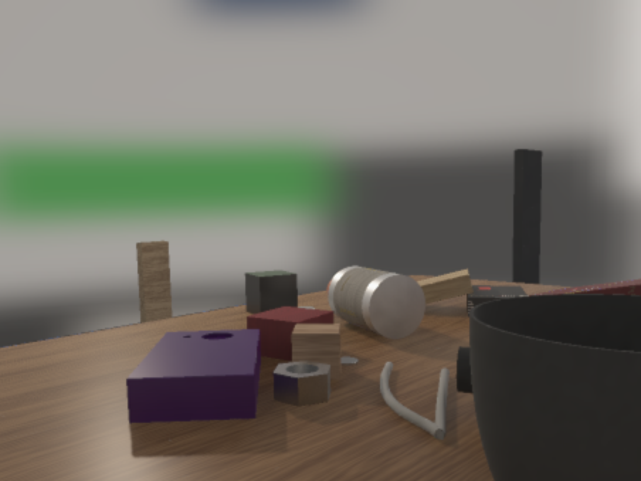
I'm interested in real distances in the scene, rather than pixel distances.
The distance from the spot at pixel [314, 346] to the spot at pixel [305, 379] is 5.9cm.
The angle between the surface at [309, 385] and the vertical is 0°.
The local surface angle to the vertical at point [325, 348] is 0°.
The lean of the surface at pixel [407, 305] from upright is 0°.
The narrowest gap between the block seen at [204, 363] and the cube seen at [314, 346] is 2.7cm.
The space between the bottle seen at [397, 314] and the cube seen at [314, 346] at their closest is 9.2cm.
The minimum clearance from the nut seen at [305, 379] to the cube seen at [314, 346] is 1.7cm.
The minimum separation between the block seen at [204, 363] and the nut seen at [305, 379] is 1.2cm.
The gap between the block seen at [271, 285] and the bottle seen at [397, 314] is 4.5cm.
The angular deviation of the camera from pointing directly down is 87°.
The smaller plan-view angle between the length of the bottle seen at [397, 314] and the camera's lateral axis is 67°.
